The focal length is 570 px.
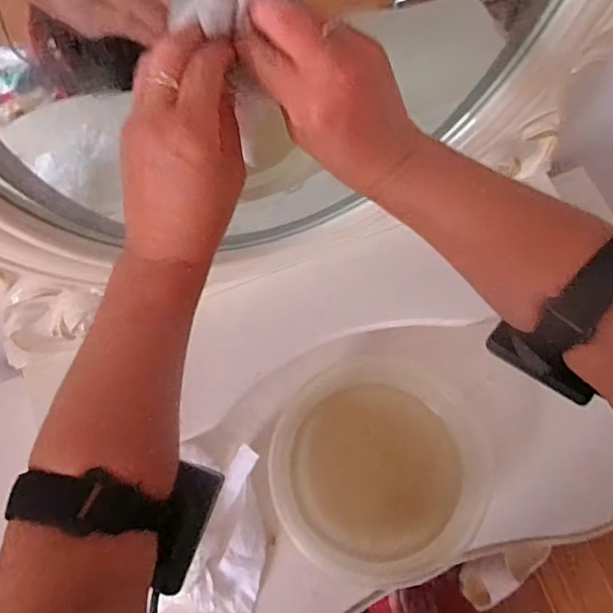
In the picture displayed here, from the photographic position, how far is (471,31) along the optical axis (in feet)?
2.30

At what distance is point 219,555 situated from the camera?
2.221 feet

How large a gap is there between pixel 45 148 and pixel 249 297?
0.36 meters

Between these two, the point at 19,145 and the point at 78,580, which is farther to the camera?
the point at 19,145

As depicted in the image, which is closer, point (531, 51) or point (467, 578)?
point (531, 51)

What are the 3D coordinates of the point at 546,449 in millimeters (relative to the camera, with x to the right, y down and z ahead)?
(319, 190, 754)

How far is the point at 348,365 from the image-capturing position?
0.74 m

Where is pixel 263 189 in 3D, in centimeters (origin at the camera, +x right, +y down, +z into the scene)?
(-5.7, -15.6, 75.4)

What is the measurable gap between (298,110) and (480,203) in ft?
0.37

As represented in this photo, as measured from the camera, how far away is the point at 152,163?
0.964 ft

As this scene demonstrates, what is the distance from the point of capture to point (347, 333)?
740 millimetres

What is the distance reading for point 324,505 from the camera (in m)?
0.71

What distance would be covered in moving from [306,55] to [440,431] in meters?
0.56

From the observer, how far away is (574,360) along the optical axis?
12.27 inches

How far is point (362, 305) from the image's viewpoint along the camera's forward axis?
0.73m

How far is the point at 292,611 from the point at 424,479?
0.927ft

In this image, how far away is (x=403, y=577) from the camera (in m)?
0.64

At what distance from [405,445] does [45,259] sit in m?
0.50

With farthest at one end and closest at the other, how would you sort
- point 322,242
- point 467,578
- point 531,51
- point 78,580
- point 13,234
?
point 467,578 > point 322,242 > point 531,51 > point 13,234 > point 78,580

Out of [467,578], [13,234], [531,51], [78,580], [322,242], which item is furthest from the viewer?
[467,578]

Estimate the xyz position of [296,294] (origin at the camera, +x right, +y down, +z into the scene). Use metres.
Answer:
(-0.013, -0.016, 0.741)

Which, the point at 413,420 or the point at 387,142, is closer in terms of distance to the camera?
the point at 387,142

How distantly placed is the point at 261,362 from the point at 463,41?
1.568 ft
